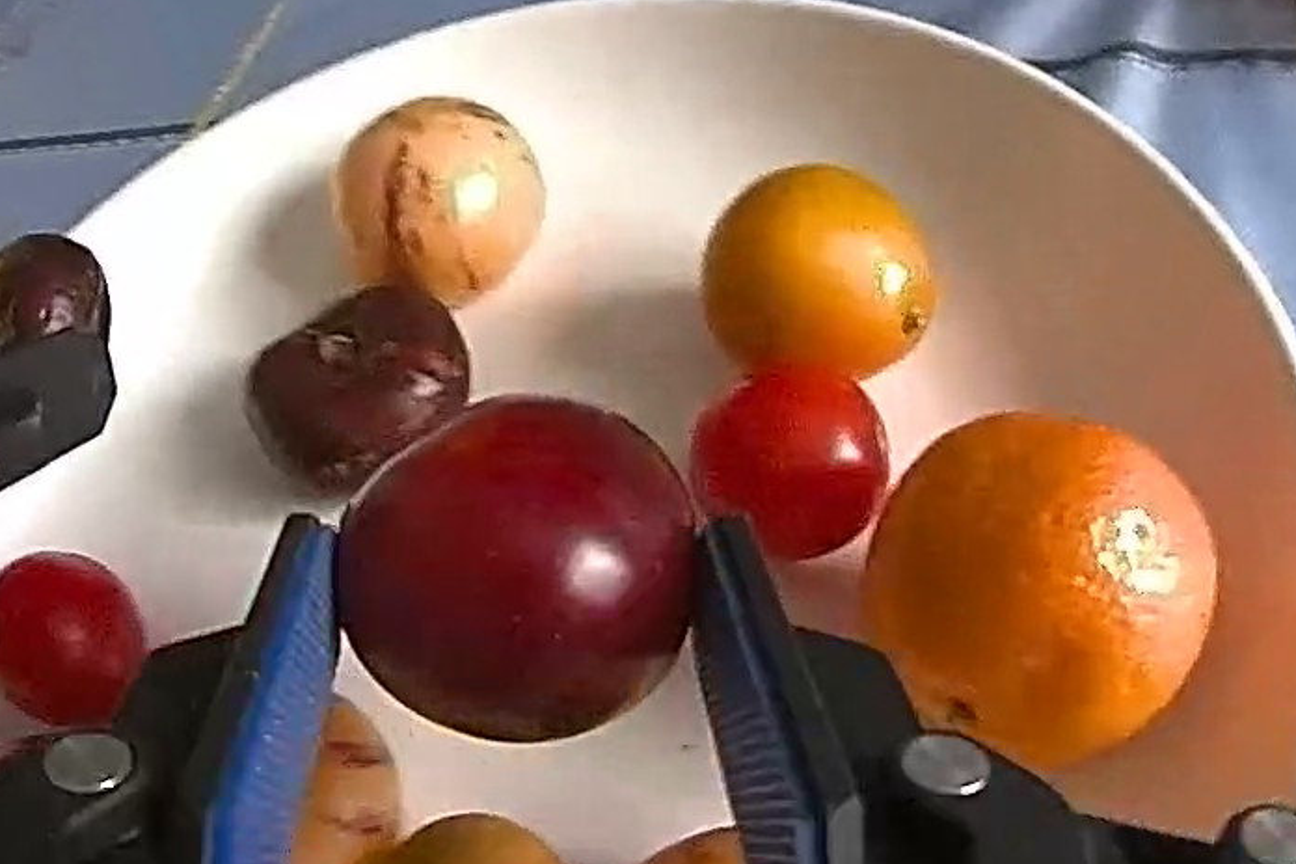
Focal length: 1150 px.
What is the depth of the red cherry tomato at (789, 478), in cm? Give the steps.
Physical size ≈ 2.9 cm
Endpoints: (789, 367), (789, 559)
Size in pixels = 559 - 367 = 192 px
Depth = focal length · physical size / size in pixels = 1150 · 2.9 / 192 = 17.4 cm
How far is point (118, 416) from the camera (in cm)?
23.9
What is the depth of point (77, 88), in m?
0.382
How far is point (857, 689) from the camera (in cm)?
8.7
